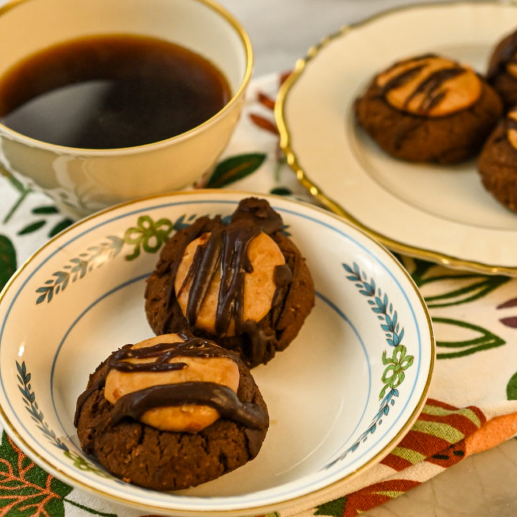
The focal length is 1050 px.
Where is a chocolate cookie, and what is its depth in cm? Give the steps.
Pixel: (172, 413)
Opposite edges: (76, 415), (265, 410)
Span in pixels = √((265 − 76)² + (415 − 410)²) = 189 px
Actual span ≈ 5.4 cm
Distance = focal length × actual span ÷ span in pixels = 1050 × 5.4 ÷ 189 = 30.0 cm
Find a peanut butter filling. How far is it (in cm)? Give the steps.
Pixel: (172, 376)
Opposite edges: (105, 380), (237, 388)
Span in pixels = √((237 − 105)² + (388 − 380)²) = 132 px
Actual span ≈ 3.8 cm
Distance = focal length × actual span ÷ span in pixels = 1050 × 3.8 ÷ 132 = 30.2 cm
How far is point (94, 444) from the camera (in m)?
0.30
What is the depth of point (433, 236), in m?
0.39
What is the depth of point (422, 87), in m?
0.42
